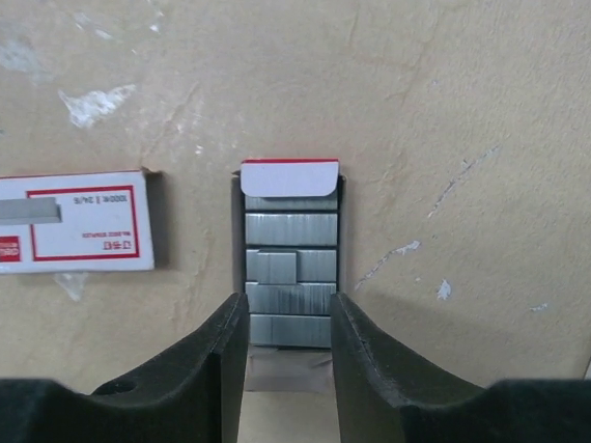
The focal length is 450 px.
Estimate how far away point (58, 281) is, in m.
0.188
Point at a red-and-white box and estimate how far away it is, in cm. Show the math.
Pixel: (63, 222)
Opposite edges: (62, 175), (67, 270)
Size in the image = √((67 − 62)² + (270 − 175)²) = 95 px
Real size ≈ 3.6 cm
Distance = focal length × real size / size in the image = 450 × 3.6 / 95 = 17.1 cm
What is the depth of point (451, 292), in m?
0.174
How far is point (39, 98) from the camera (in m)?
0.178
